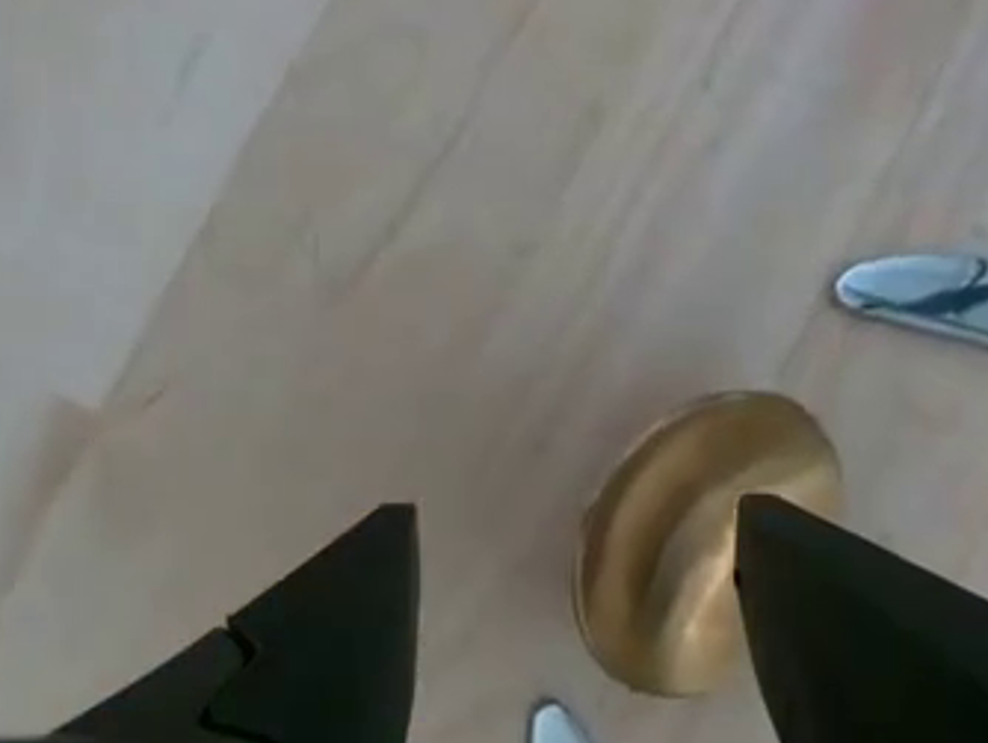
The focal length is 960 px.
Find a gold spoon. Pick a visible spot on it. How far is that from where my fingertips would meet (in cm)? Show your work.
Where the fingertips would meet: at (569, 532), depth ≈ 11.0 cm
Gold spoon: at (702, 543), depth ≈ 13.7 cm
Ahead = object depth − fingertip depth = 13.7 − 11.0 = 2.7 cm
Right of the fingertips ≈ 2.2 cm
Down from the fingertips ≈ 0.6 cm
Total distance = √(ahead² + right² + down²) = √(2.7² + 2.2² + 0.6²) = 3.5 cm
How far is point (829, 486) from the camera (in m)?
0.15
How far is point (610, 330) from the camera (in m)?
0.16
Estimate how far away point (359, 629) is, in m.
0.08
